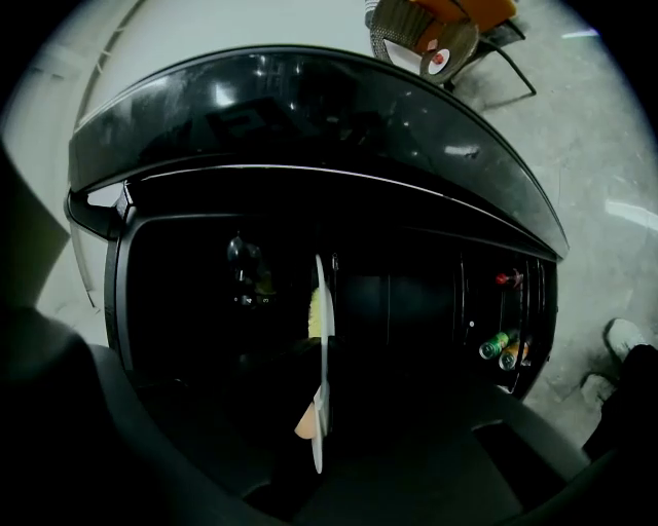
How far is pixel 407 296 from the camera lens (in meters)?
0.406

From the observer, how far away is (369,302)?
386mm

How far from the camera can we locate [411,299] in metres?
0.407

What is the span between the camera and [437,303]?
1.374ft

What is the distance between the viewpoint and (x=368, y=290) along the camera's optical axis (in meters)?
0.389

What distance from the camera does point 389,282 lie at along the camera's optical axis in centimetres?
39.9

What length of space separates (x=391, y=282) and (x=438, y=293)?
0.181 m

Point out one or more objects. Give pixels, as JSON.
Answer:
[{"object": "white plate", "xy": [326, 332]}]

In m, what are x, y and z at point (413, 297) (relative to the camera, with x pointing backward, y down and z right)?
(-0.409, 0.100, 0.246)

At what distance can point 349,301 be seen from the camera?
0.379 metres

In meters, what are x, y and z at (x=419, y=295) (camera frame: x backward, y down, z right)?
(-0.413, 0.096, 0.269)

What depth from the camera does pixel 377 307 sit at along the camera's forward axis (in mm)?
389
